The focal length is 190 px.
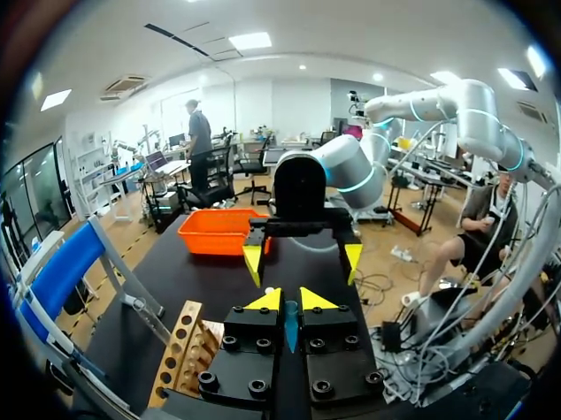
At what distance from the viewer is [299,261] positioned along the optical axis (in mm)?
530

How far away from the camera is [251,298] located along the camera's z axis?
1.346ft

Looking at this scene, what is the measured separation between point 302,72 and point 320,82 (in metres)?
0.674

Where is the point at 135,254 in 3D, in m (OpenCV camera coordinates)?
(-1.686, 0.480, 1.659)

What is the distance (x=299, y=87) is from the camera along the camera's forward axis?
4.276 m

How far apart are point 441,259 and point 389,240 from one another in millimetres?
929

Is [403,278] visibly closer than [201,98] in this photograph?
Yes

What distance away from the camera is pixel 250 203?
2753 millimetres

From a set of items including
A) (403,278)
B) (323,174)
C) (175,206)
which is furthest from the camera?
(175,206)

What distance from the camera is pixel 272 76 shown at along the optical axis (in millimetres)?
4129

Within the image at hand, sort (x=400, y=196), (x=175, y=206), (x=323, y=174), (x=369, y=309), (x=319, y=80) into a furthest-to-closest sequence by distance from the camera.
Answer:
(x=319, y=80)
(x=400, y=196)
(x=175, y=206)
(x=369, y=309)
(x=323, y=174)

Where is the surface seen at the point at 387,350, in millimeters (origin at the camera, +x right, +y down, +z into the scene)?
(574, 763, 684)

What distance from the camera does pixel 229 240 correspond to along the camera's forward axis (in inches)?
20.39

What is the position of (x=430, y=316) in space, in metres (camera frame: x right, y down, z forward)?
(0.779, 0.547, 0.625)

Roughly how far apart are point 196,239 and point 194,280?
12.6 centimetres

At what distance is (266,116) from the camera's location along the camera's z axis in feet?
15.246

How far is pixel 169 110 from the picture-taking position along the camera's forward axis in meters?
4.509

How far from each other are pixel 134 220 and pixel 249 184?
86.72 inches

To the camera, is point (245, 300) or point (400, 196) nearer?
point (245, 300)

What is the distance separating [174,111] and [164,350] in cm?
622.2

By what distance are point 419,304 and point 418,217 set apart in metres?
2.049

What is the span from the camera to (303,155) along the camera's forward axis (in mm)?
223

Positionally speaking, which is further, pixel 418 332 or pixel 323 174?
pixel 418 332
